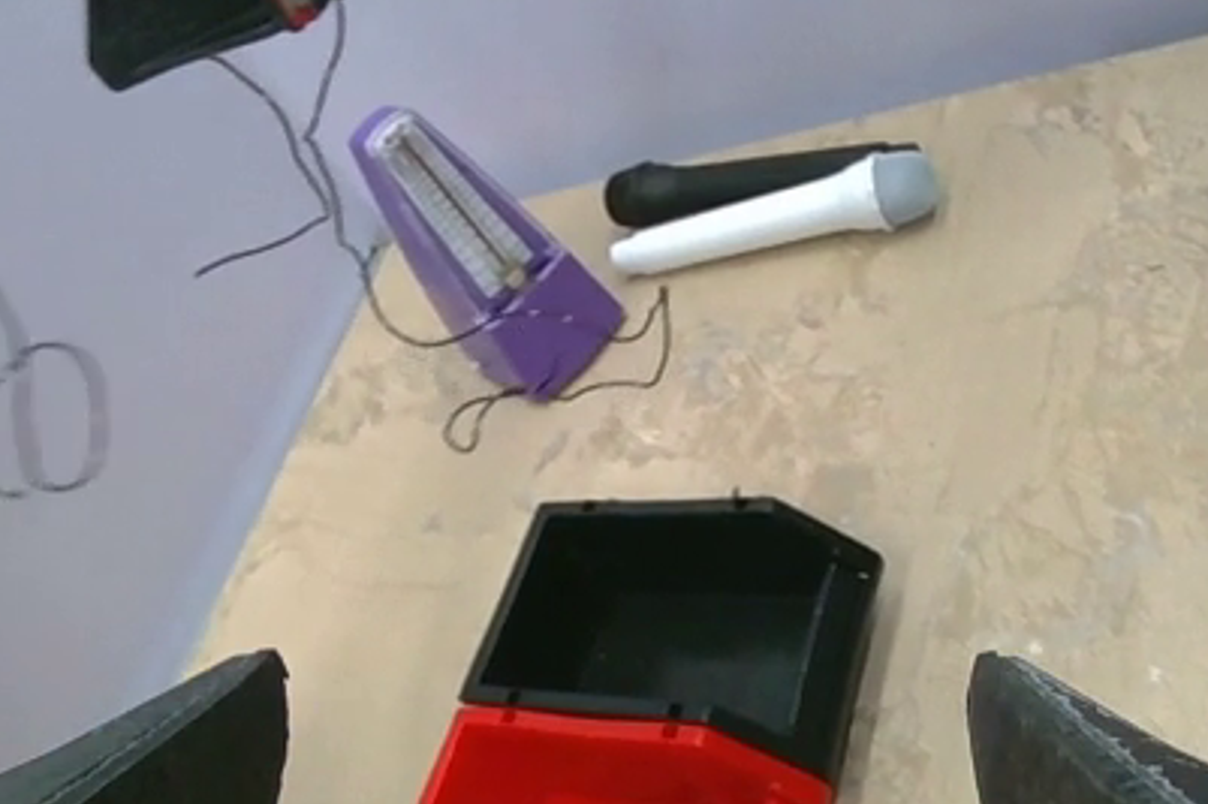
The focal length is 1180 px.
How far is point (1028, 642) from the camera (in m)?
0.550
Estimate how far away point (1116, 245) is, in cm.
67.4
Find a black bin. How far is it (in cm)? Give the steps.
Position in the image: (712, 612)
Edge pixels: (511, 576), (864, 655)
Apparent size = √((864 - 511)² + (655 - 576)²) = 362 px
Actual size ≈ 18.4 cm
Depth = focal length × actual size / apparent size = 1180 × 18.4 / 362 = 60.0 cm
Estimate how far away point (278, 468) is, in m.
0.922
